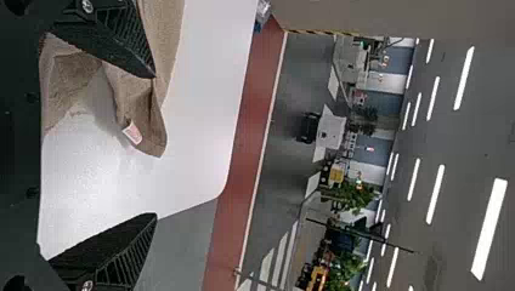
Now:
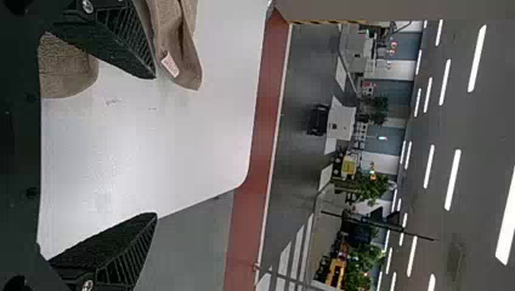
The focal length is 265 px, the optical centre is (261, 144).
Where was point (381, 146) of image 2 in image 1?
[369, 156]
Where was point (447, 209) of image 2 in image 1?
[428, 223]
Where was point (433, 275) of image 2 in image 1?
[411, 288]
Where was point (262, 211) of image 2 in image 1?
[247, 216]
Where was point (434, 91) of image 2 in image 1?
[422, 106]
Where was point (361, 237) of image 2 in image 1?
[344, 245]
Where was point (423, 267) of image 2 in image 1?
[402, 279]
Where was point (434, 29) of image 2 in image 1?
[424, 47]
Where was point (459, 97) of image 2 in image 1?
[446, 115]
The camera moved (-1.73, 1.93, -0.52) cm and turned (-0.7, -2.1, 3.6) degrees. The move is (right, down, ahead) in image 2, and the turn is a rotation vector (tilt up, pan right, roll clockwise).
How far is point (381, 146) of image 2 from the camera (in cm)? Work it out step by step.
In image 1: (369, 156)
Lens distortion: small
Corrected for the turn = (369, 156) rotated by (0.7, 2.1, -3.6) degrees = (381, 146)
Shift in x = 381 - 381 = 0 px, too small to triangulate
Depth ≈ 1334.8 cm
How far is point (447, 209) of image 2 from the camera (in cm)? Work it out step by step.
In image 1: (428, 223)
Lens distortion: small
Corrected for the turn = (428, 223) rotated by (0.7, 2.1, -3.6) degrees = (446, 210)
Shift in x = 446 - 447 = -1 px, too small to triangulate
Depth ≈ 538.9 cm
